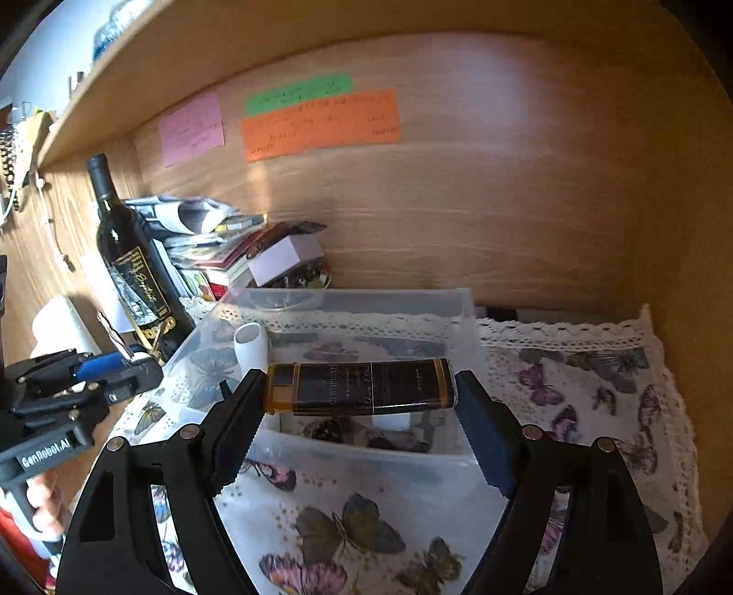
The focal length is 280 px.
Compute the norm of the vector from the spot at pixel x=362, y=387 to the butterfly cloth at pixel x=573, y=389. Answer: 234 millimeters.
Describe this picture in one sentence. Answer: A black gripper holds an amber and dark labelled object in front of a clear bin on a butterfly-patterned cloth, with a dark bottle, a pile of papers and colourful notes on a wooden panel behind.
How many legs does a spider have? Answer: A spider has eight legs.
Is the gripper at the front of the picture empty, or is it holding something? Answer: It is holding something between its two fingers.
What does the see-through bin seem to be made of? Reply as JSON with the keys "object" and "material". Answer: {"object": "see-through bin", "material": "plastic"}
